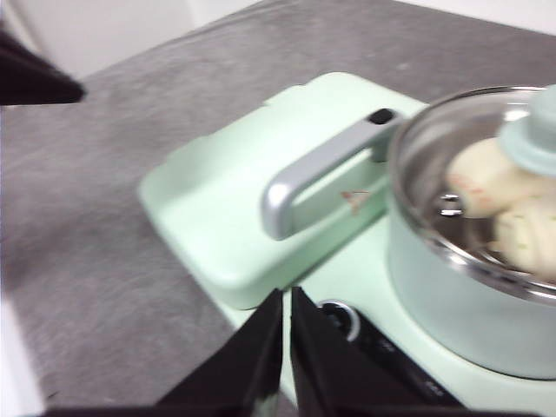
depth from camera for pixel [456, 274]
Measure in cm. Looks like 19.1 cm.
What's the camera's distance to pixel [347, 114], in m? The depth is 0.367 m.
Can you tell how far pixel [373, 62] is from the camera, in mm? It's about 605 mm away.
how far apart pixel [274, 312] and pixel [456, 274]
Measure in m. ~0.123 m
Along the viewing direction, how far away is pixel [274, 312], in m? 0.103 m.
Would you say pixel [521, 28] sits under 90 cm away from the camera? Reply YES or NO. YES
